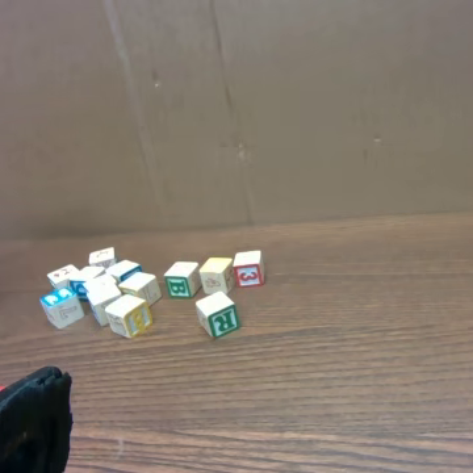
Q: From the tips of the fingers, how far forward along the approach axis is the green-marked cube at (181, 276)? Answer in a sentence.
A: Counting only the direction the gripper points, the green-marked cube at (181, 276) is ahead of the jaw tips by 34.0 centimeters.
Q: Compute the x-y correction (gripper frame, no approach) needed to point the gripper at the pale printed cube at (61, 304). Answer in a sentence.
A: Aligning the claw with the pale printed cube at (61, 304) in the end effector's frame takes 25.4 centimeters to the left and 18.5 centimeters down.
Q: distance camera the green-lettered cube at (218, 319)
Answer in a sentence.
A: In camera coordinates, the green-lettered cube at (218, 319) has a depth of 40.7 centimeters.
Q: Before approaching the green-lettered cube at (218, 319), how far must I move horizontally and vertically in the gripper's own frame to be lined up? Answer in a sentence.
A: In the gripper's frame, pointing the fingers straight at the green-lettered cube at (218, 319) calls for a shift of 7.5 centimeters to the left and 17.2 centimeters down.
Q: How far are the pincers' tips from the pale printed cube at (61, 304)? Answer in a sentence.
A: The straight-line distance between the gripper tips and the pale printed cube at (61, 304) is 44.0 centimeters.
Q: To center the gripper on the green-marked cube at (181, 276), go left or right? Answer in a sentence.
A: To grasp the green-marked cube at (181, 276), the jaws have to slide left.
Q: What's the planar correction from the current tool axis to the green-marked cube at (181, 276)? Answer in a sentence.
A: The in-plane displacement from the gripper axis to the green-marked cube at (181, 276) amounts to 12.9 centimeters to the left and 16.9 centimeters down.
